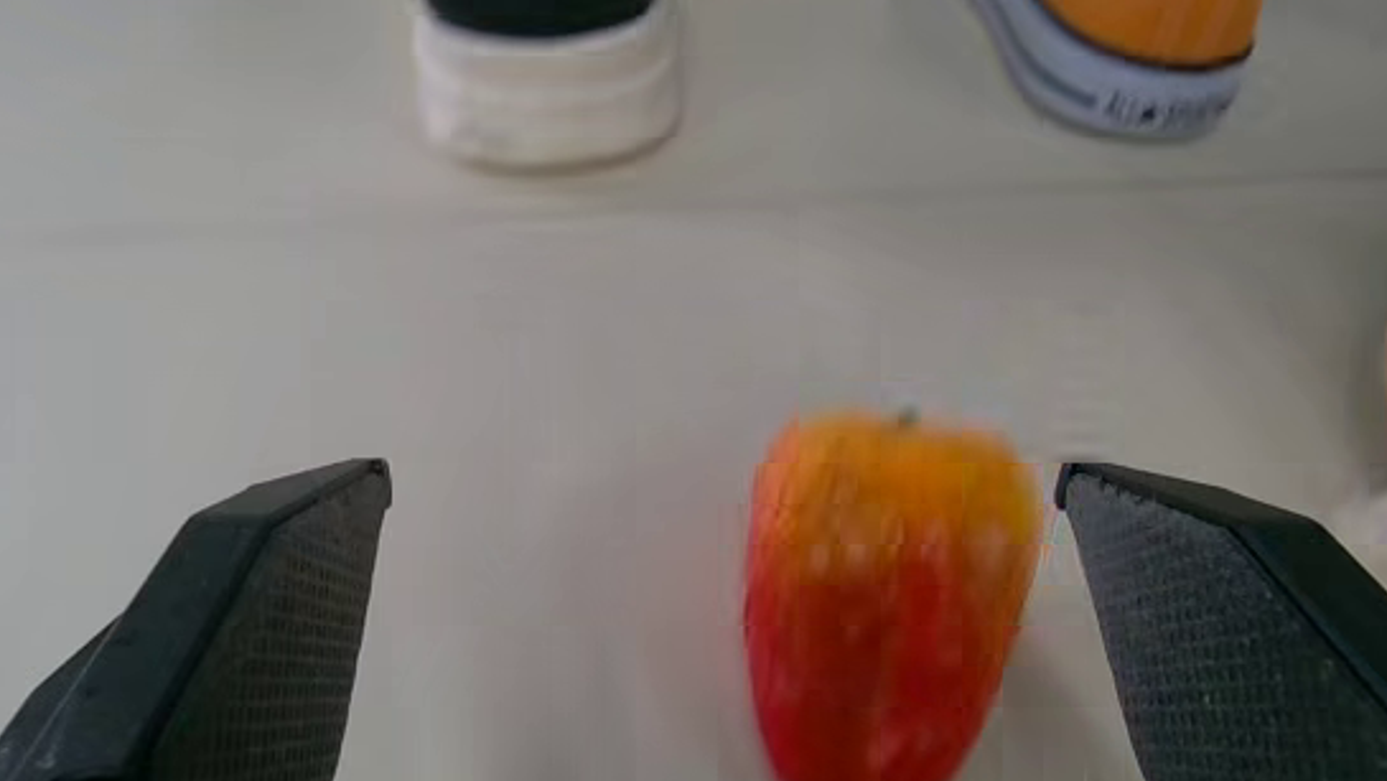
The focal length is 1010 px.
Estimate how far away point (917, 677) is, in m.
0.15
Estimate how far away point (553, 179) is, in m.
0.31
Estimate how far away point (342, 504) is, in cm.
9.0
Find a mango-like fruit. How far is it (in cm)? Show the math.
Location: (889, 609)
Edges: (744, 609), (1018, 632)
Apparent size = √((1018 - 744)² + (632 - 609)²) = 275 px
Physical size ≈ 4.4 cm
Depth = focal length × physical size / apparent size = 1010 × 4.4 / 275 = 16.2 cm
